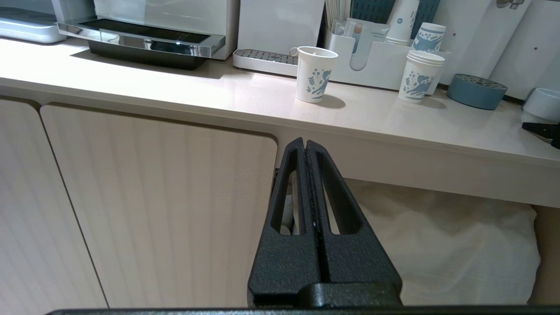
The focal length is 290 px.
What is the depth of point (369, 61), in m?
0.658
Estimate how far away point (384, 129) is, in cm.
49.8
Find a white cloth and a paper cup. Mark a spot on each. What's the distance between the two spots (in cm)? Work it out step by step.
White cloth: pixel (457, 239), depth ≈ 76.3 cm
Paper cup: pixel (430, 34), depth ≈ 64.9 cm
Gap in the image plane ≈ 51.3 cm
Depth gap = 76.3 - 64.9 = 11.4 cm
Total distance = sqrt(gap in the image plane^2 + depth gap^2) = sqrt(51.3^2 + 11.4^2) = 52.6 cm
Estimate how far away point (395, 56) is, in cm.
65.1
